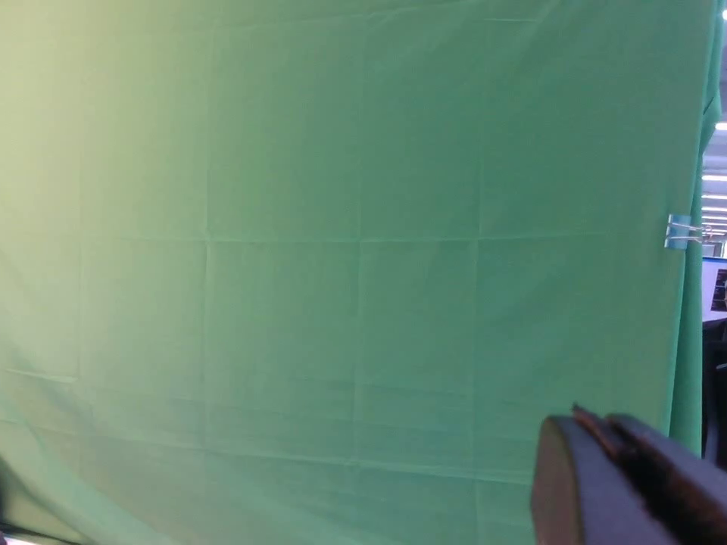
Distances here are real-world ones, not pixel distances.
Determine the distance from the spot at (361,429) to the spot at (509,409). about 138 mm
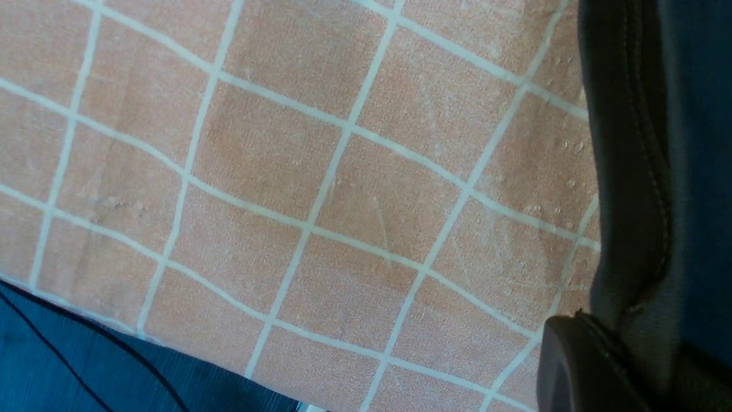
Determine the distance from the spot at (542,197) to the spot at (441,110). about 49 mm
